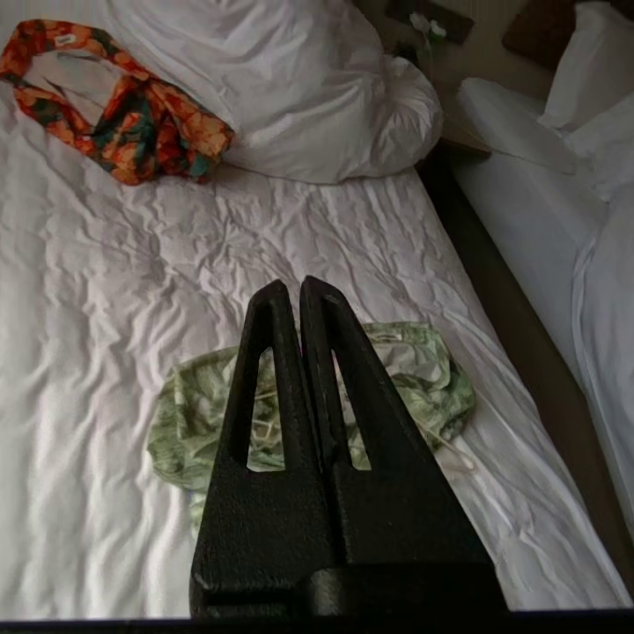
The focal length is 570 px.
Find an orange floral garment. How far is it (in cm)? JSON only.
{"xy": [156, 135], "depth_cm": 100.6}
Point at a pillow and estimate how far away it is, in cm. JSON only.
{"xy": [625, 54], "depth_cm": 185.5}
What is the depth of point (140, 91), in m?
1.002
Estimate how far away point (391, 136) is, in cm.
128.3
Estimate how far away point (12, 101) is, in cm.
102.4
